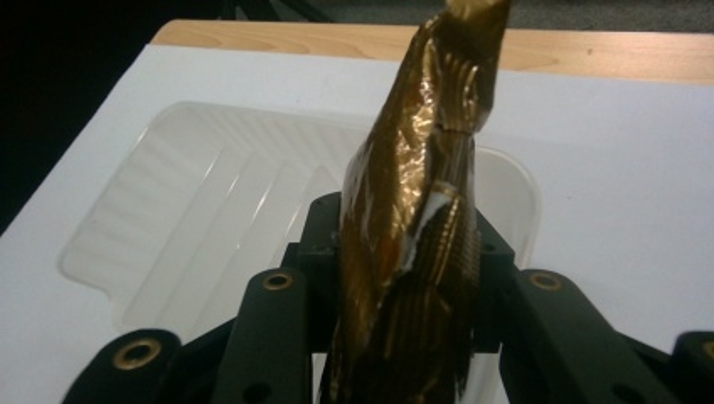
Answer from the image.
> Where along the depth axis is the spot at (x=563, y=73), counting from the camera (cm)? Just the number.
27
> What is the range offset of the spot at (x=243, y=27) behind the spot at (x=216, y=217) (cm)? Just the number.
22
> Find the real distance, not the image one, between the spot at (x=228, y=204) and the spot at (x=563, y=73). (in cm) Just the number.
26
